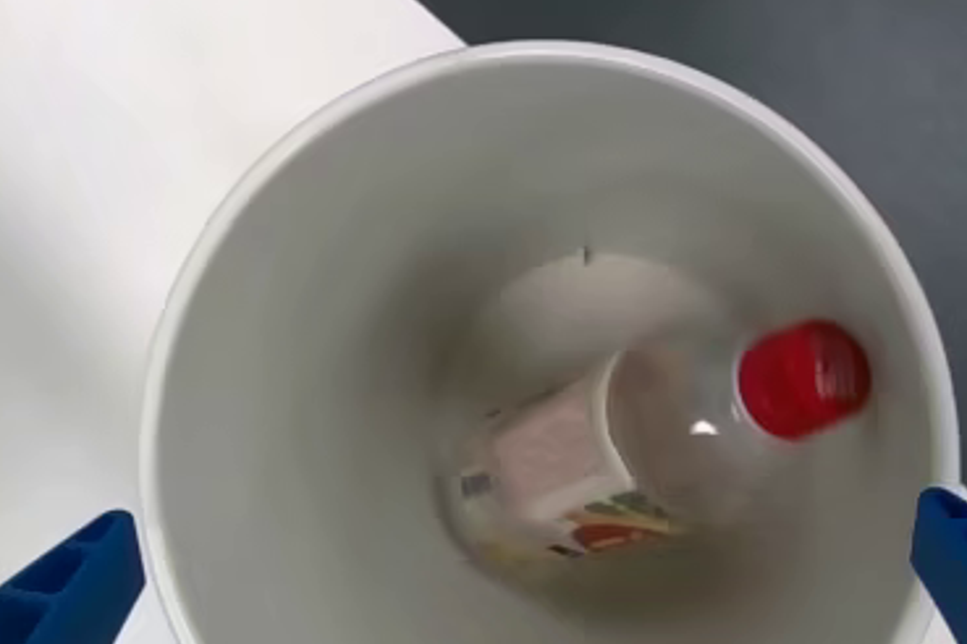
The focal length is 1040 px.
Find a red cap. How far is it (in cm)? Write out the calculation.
Pixel: (818, 373)
Edge pixels: (780, 332), (827, 425)
Size in pixels = √((827 − 780)² + (425 − 332)²) = 104 px
True size ≈ 2.8 cm
Depth = focal length × true size ÷ size in pixels = 1040 × 2.8 ÷ 104 = 28.0 cm
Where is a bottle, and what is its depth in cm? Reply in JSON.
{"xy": [648, 443], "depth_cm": 33.6}
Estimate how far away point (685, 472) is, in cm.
34.0
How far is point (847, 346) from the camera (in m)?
0.28
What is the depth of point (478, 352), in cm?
48.9
